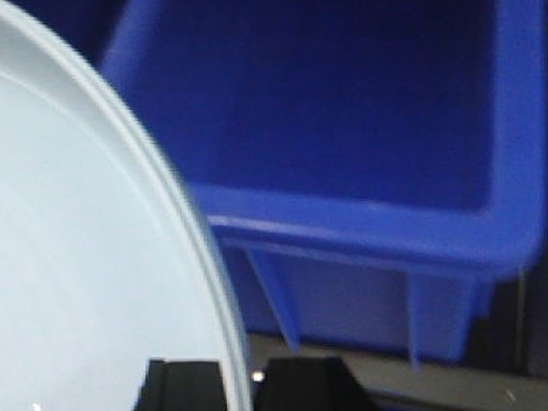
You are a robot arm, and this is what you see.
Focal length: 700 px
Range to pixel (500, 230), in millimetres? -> 252
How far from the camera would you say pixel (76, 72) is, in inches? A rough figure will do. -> 4
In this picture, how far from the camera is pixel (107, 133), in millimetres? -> 128
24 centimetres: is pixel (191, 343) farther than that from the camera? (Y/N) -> N
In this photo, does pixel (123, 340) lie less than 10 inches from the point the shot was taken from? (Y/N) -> Y
